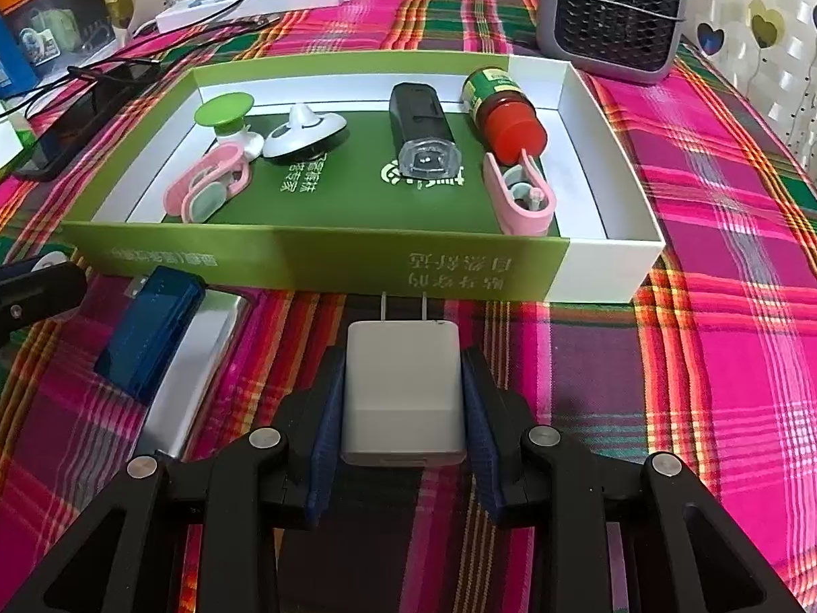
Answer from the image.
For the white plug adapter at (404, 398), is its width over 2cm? Yes
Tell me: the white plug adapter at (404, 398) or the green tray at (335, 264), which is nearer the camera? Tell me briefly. It looks like the white plug adapter is nearer.
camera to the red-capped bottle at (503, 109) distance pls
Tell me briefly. Maybe 18.2cm.
